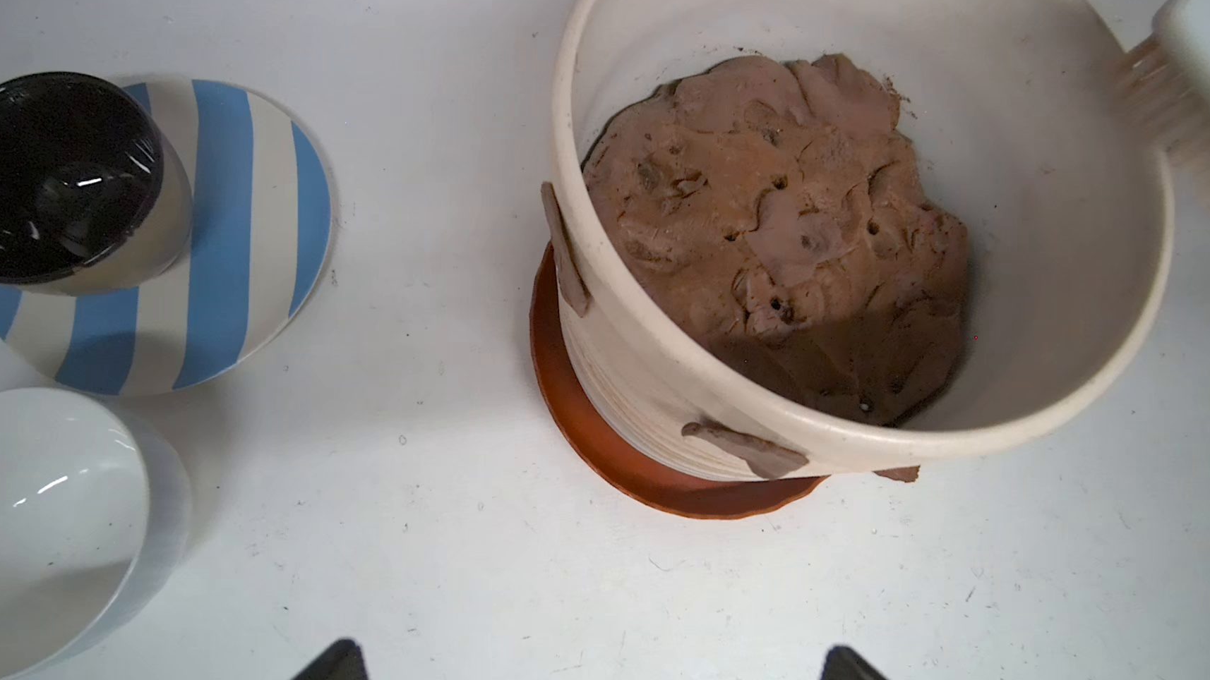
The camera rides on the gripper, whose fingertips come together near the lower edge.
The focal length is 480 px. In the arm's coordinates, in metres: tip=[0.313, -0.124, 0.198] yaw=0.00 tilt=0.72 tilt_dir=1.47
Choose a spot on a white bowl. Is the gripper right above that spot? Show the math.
White bowl: pixel (56, 484)
Going straight down, the gripper lands at: (568, 572)
Offset right in the image ~ -0.268 m
Offset up in the image ~ 0.046 m
Image right, in the arm's axes = (cos(yaw), sin(yaw)) = (cos(0.00), sin(0.00)) = (1.000, 0.000)
Image up, in the arm's axes = (-sin(yaw), cos(yaw)) = (0.000, 1.000)
Move = offset right * image right + offset up * image up = -0.268 * (1.000, 0.000) + 0.046 * (0.000, 1.000) = (-0.268, 0.046) m
New position = tip + move = (0.313, -0.124) + (-0.268, 0.046) = (0.045, -0.078) m
Length of the move = sqrt((-0.268)**2 + 0.046**2) = 0.272 m
Lined up (within 0.02 m)? 0.272 >= 0.02, so no
